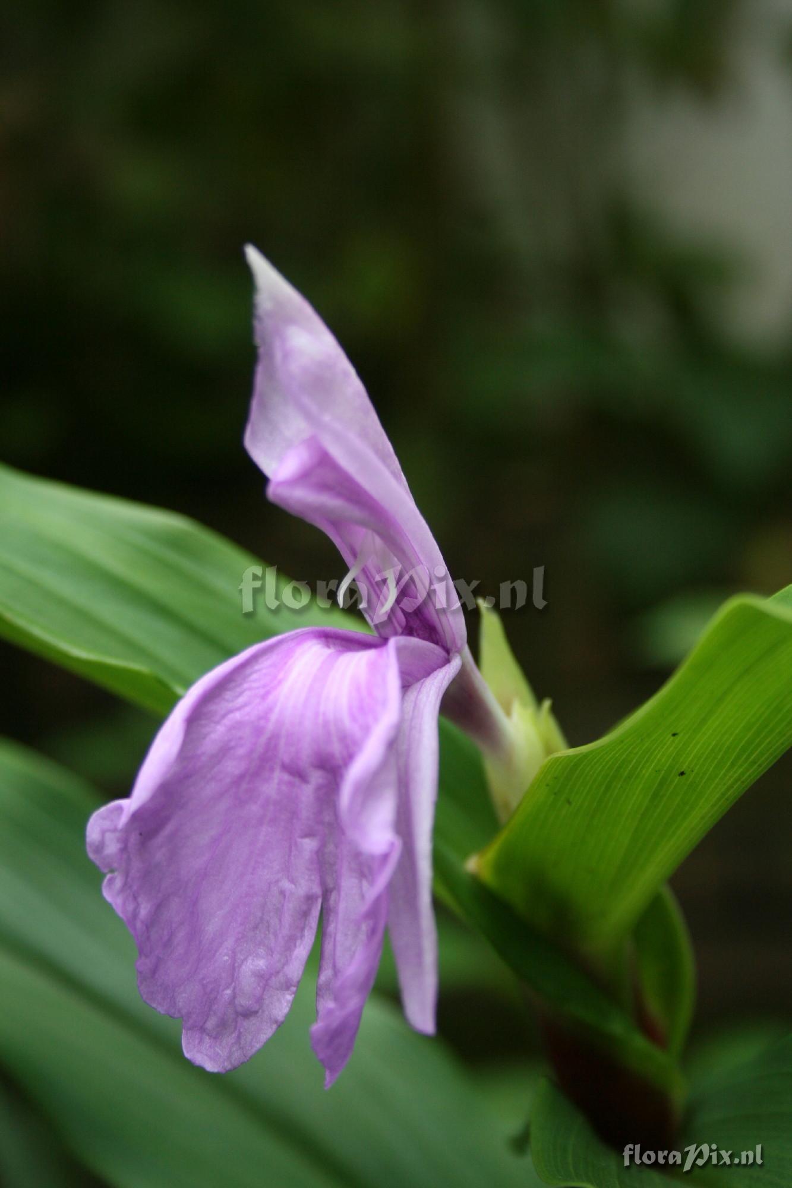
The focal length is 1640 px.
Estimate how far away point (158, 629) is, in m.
0.215
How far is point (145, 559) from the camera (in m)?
0.226
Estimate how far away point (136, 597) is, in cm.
21.9
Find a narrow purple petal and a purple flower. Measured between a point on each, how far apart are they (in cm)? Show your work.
Narrow purple petal: at (379, 863), depth ~ 14.4 cm
Purple flower: at (302, 747), depth ~ 15.7 cm
Offset in the image plane ~ 1.2 cm
Depth offset = 15.7 - 14.4 = 1.3 cm
Straight-line distance = sqrt(offset in the image plane**2 + depth offset**2) = sqrt(1.2**2 + 1.3**2) = 1.8 cm
